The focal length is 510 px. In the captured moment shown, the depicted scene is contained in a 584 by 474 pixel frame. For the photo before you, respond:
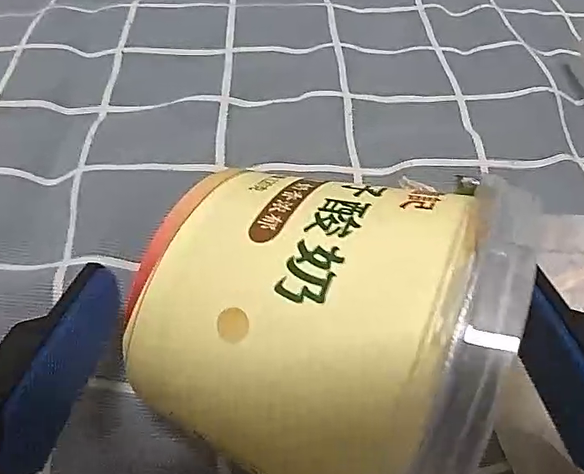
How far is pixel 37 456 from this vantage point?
0.254ft

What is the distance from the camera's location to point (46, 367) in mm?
85

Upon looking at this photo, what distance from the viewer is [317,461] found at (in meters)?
0.082

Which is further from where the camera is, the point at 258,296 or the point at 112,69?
the point at 112,69

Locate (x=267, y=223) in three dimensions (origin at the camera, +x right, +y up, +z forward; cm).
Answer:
(-0.5, 0.2, 9.5)

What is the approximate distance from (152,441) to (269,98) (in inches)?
5.29

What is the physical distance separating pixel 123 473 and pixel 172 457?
1.4 centimetres

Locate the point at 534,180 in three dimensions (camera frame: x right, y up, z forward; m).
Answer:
(0.094, 0.019, 0.182)

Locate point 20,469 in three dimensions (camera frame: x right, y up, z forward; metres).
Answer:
(-0.045, -0.041, 0.071)

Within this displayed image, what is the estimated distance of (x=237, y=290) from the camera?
0.289 feet

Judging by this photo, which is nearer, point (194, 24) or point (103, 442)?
point (103, 442)

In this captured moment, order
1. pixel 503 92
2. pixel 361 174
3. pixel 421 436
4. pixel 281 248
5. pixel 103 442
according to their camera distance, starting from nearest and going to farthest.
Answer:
pixel 421 436 < pixel 281 248 < pixel 103 442 < pixel 361 174 < pixel 503 92

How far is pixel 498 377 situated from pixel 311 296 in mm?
32

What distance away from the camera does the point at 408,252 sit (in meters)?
0.083

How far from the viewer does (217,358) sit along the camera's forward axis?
86mm

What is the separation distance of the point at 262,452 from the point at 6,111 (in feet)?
0.553

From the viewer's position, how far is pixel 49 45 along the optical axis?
0.677 ft

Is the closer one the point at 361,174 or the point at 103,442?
the point at 103,442

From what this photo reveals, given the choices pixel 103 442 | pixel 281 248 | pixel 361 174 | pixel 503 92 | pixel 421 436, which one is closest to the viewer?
pixel 421 436

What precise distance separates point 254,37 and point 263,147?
68 mm

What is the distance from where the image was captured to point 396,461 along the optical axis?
73 mm

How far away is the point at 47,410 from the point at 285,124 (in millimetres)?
138

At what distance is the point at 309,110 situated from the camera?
196mm
